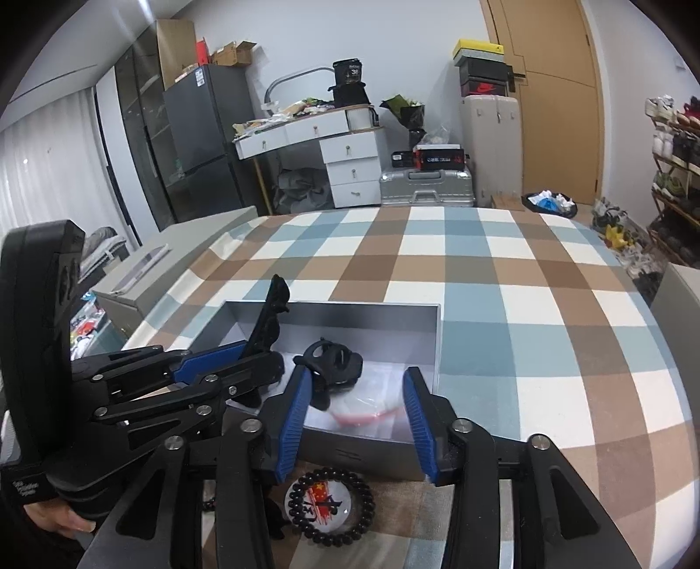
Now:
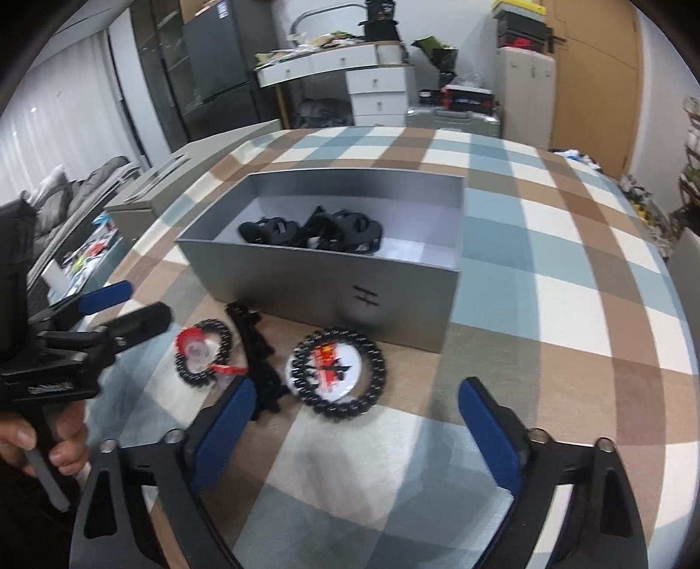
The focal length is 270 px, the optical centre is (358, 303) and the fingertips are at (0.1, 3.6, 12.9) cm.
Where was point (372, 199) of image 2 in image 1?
[350, 329]
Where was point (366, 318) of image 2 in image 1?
[351, 463]
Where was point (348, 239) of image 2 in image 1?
[330, 379]
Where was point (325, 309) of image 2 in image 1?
[313, 455]
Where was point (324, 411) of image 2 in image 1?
[322, 541]
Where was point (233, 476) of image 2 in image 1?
out of view
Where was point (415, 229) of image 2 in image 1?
[394, 352]
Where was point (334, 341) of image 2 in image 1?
[325, 480]
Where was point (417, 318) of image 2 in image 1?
[397, 463]
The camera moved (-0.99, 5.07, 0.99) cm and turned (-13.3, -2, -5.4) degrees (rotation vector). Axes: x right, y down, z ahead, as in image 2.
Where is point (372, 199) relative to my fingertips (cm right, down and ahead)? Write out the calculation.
Match in image 1: (350, 329)
Lens distortion: too large to triangulate
Depth by eye ≈ 19.4 cm
Right of the camera ≈ 1.0 cm
Down from the camera ≈ -7.9 cm
From the fingertips = (right, down, depth) - fingertips = (1.0, -7.9, 19.4) - (0.1, 3.6, 12.9) = (0.9, -11.5, 6.5) cm
If I closed now, would that point be between the fingertips? no
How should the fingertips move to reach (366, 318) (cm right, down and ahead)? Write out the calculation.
Match in image 1: (351, 463)
Lens distortion: too large to triangulate
Depth by eye ≈ 14.6 cm
Right of the camera = (x - centre x) · depth / focal length = (366 - 358) · 14.6 / 270 = 0.4 cm
Down from the camera = (y - centre y) · depth / focal length = (318 - 303) · 14.6 / 270 = 0.8 cm
From the fingertips = (right, down, depth) - fingertips = (0.4, 0.8, 14.6) - (0.1, 3.6, 12.9) = (0.3, -2.8, 1.7) cm
If I closed now, would that point be between the fingertips? no
